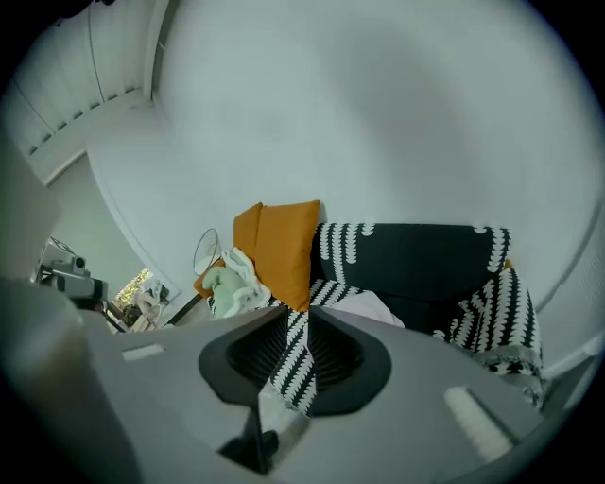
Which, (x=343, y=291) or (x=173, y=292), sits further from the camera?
(x=173, y=292)

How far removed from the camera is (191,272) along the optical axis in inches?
67.26

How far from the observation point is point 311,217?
719 millimetres

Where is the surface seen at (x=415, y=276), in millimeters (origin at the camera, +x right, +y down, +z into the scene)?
(496, 166, 509)

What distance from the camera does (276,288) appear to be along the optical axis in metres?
0.792

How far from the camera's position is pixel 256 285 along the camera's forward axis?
0.808m

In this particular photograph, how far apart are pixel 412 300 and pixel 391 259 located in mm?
223

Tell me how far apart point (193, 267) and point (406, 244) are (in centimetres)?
233.2

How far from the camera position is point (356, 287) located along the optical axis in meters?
0.741

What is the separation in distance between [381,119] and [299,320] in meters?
0.946

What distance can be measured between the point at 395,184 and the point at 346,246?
366 millimetres

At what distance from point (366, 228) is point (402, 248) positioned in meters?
0.183

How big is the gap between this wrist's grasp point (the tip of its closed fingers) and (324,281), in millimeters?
808

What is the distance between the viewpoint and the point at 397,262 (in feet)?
1.822

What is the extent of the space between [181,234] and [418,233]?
7.762ft

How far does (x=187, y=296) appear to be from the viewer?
1.673 m

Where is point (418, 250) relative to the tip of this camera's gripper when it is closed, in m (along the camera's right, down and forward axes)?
(0.486, -0.001, 0.378)

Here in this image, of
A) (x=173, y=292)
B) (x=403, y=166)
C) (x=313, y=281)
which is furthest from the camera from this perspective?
(x=173, y=292)

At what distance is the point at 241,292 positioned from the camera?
0.739 metres

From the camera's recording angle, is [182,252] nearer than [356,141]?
No

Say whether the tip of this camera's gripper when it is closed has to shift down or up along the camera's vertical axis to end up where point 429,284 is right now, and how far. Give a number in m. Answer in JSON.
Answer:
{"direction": "down", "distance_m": 0.142}

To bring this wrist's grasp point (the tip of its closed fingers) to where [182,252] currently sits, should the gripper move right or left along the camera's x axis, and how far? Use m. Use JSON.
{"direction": "left", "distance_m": 1.606}

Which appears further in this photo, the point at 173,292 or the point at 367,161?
the point at 173,292

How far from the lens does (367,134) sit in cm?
43.5

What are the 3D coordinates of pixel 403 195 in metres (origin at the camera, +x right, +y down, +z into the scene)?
(0.402, -0.169, 0.478)

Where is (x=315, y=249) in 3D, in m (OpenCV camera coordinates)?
(0.088, 0.065, 0.850)

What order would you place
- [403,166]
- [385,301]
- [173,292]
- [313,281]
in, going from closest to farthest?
[403,166], [385,301], [313,281], [173,292]
